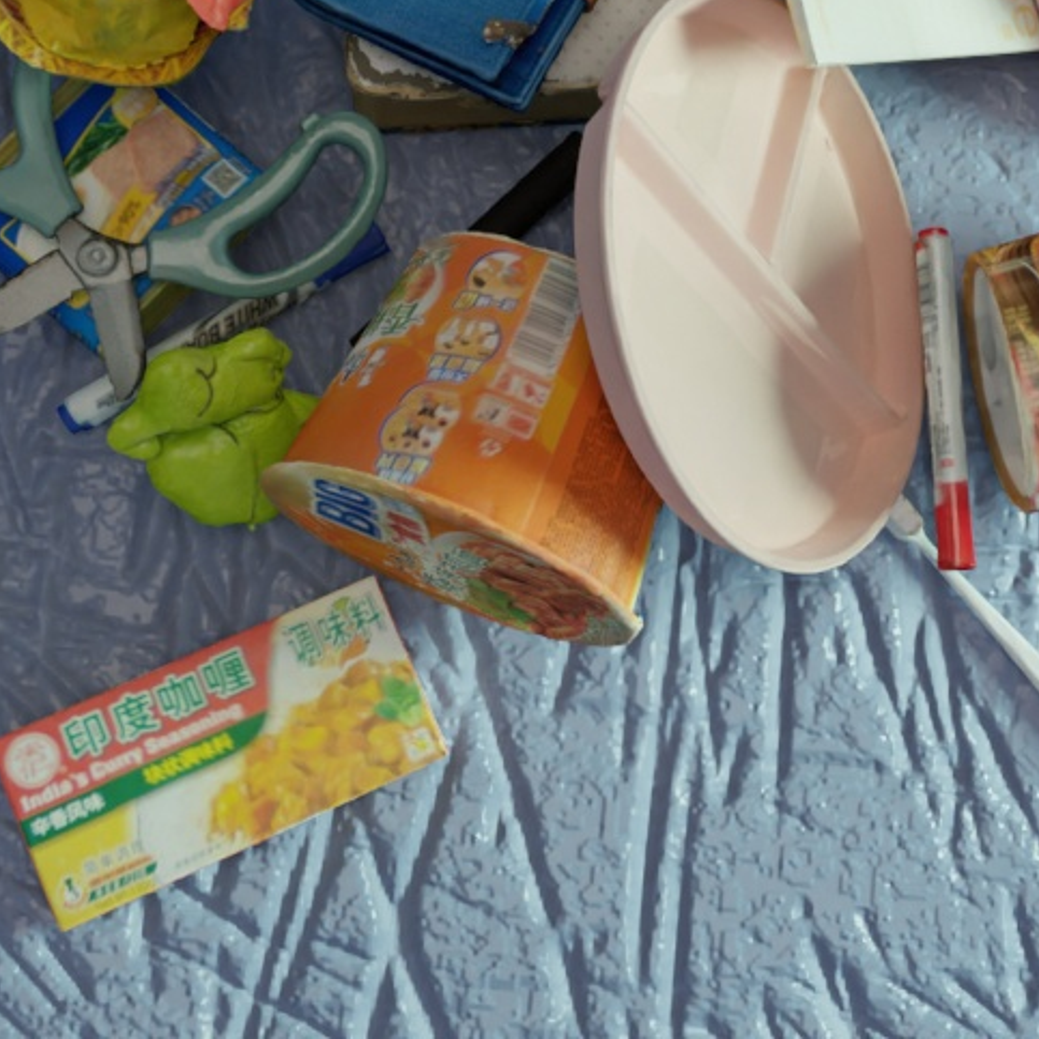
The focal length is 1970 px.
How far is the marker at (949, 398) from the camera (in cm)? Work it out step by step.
Opposite edges: (934, 227), (955, 571)
Physical size parallel to the image plane ≈ 14.5 cm
Size in pixels = √((955 - 934)² + (571 - 227)²) = 345 px
Depth = focal length × physical size / size in pixels = 1970 × 14.5 / 345 = 82.8 cm
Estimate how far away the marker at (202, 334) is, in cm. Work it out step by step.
Opposite edges: (64, 424), (378, 229)
Physical size parallel to the image plane ≈ 15.0 cm
Size in pixels = √((378 - 64)² + (424 - 229)²) = 370 px
Depth = focal length × physical size / size in pixels = 1970 × 15.0 / 370 = 79.9 cm
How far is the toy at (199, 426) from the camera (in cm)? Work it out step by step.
Opposite edges: (275, 336), (172, 504)
Physical size parallel to the image plane ≈ 7.6 cm
Size in pixels = √((275 - 172)² + (504 - 336)²) = 197 px
Depth = focal length × physical size / size in pixels = 1970 × 7.6 / 197 = 76.0 cm
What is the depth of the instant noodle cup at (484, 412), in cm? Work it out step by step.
Opposite edges: (309, 414), (641, 628)
Physical size parallel to the image plane ≈ 15.0 cm
Size in pixels = √((641 - 309)² + (628 - 414)²) = 395 px
Depth = focal length × physical size / size in pixels = 1970 × 15.0 / 395 = 74.8 cm
